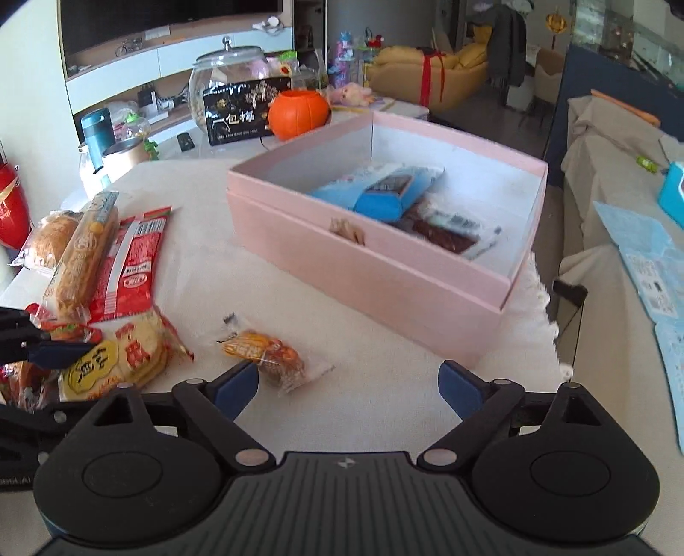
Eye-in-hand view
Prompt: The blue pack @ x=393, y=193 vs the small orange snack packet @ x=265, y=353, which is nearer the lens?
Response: I'd say the small orange snack packet.

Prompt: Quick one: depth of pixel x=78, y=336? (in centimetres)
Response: I'd estimate 17.0 centimetres.

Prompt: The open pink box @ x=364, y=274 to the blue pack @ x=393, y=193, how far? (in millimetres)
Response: roughly 88 millimetres

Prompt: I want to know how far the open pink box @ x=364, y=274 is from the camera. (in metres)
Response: The depth is 0.177 metres.

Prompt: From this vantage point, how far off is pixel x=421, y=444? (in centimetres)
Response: About 14.1 centimetres.

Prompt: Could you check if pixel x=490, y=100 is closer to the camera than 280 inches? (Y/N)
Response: Y.

